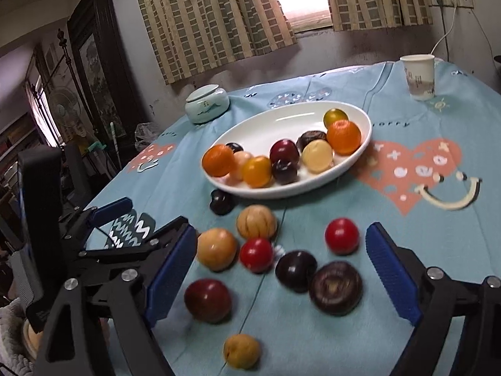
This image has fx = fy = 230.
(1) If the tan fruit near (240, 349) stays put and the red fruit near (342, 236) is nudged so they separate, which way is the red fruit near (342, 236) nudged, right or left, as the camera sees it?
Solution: right
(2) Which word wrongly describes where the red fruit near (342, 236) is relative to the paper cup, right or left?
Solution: right
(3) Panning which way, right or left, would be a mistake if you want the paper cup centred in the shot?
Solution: left
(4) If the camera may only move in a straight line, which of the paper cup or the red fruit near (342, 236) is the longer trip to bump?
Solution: the paper cup
